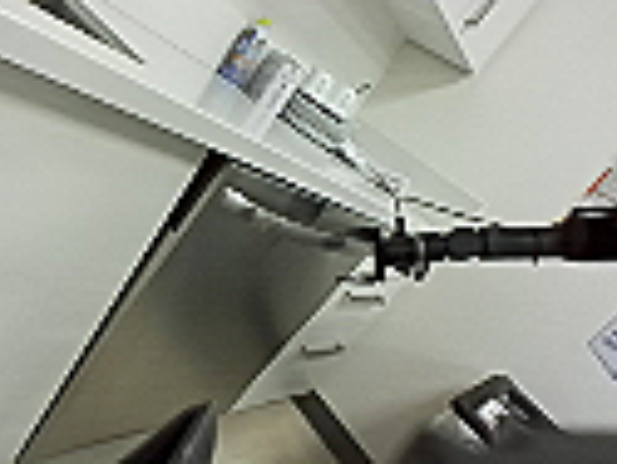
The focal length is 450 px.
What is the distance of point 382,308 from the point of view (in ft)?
5.42

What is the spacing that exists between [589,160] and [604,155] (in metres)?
0.04

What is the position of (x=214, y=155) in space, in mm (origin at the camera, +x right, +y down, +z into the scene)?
(-142, -116, 669)

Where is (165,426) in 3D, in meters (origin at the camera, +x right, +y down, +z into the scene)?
(-0.035, 0.048, 0.108)

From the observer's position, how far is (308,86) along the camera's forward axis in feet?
4.62

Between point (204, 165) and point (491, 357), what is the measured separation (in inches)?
47.37

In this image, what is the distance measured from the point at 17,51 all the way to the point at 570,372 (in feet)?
5.01

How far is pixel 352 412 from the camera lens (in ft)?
5.59

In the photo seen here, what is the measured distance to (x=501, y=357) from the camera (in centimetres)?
146.3

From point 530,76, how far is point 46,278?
5.107ft

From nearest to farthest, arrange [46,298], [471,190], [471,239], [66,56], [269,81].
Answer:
[66,56]
[46,298]
[471,239]
[269,81]
[471,190]

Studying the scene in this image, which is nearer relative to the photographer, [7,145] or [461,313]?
[7,145]

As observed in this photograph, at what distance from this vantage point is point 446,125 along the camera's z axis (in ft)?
5.50

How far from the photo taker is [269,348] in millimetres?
1236

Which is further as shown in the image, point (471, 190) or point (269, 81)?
point (471, 190)

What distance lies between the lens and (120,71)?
1.532ft

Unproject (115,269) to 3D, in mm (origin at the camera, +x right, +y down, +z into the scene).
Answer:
(-301, 58, 684)

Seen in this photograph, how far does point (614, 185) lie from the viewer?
1369 millimetres

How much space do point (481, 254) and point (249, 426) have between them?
1.00m

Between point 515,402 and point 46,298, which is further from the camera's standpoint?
point 515,402

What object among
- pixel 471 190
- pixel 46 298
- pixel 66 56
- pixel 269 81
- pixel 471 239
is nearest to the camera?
pixel 66 56

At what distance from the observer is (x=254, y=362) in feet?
4.06

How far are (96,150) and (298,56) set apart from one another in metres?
1.09
